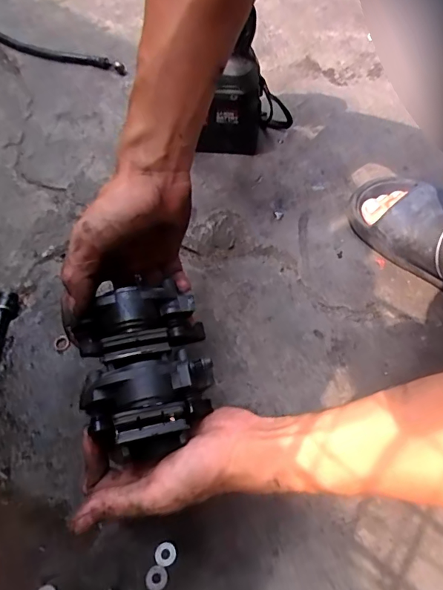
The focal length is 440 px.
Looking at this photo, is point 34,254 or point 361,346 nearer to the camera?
point 361,346

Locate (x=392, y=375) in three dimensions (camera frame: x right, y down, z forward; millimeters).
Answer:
(189, 86, 466)

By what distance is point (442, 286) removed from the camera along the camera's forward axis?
1.585 ft

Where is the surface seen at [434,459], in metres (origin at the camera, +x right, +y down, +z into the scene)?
(0.127, 0.097, 0.251)

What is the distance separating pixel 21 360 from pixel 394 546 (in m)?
0.42

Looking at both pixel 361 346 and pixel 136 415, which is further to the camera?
pixel 361 346

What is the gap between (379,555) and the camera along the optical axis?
39.6 centimetres

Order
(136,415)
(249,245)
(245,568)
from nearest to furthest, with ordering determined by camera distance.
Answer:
(136,415), (245,568), (249,245)

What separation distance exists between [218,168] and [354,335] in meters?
0.29

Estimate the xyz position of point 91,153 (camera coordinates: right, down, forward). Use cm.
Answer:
(-17.0, -19.1, 61.1)

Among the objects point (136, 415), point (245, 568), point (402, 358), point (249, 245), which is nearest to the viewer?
point (136, 415)

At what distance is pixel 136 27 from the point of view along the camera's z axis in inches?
28.64

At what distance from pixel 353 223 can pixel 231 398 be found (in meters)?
0.26

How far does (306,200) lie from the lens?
0.57 meters

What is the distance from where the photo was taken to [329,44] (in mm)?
683

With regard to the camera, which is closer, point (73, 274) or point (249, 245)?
point (73, 274)

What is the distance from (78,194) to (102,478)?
0.36 metres

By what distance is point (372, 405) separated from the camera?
295 mm

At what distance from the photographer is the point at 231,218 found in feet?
1.83

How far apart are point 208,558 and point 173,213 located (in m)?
0.31

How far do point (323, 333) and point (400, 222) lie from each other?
0.504ft

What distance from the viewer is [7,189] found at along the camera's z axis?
59.0cm

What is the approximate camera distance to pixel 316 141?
23.88 inches
